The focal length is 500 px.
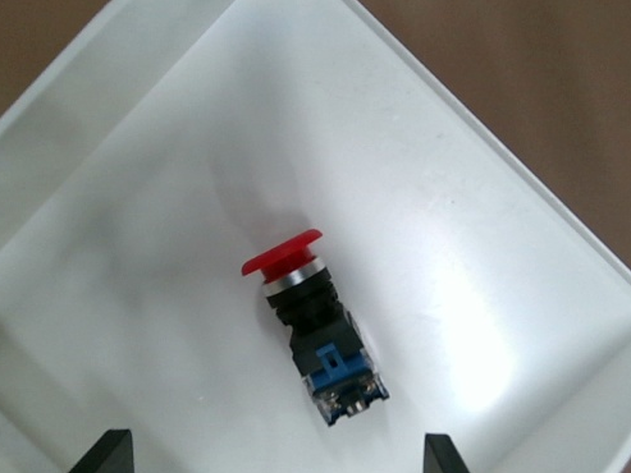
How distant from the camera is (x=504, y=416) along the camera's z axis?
0.23 meters

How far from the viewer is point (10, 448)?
0.23 metres

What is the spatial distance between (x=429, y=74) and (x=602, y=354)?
0.15 meters

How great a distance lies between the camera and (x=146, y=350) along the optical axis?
0.24m

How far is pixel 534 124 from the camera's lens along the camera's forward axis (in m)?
0.24

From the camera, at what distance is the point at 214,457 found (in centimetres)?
24.1

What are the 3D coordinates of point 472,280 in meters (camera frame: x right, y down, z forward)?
(0.075, 0.021, 0.234)

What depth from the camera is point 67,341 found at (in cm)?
24.8

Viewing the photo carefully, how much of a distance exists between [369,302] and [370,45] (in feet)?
0.40

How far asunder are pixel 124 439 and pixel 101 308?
0.394 feet

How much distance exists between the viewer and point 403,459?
0.766 ft

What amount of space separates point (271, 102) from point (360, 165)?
0.05 m

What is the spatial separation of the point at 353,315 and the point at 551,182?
113 millimetres

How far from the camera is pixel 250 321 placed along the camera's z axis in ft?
0.79

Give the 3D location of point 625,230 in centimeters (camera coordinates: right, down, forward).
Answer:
(14.7, -0.3, 23.3)

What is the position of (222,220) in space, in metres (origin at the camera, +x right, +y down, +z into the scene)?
(-0.046, -0.008, 0.244)

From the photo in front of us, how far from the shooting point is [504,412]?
0.755ft

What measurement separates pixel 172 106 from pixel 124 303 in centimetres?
10.1
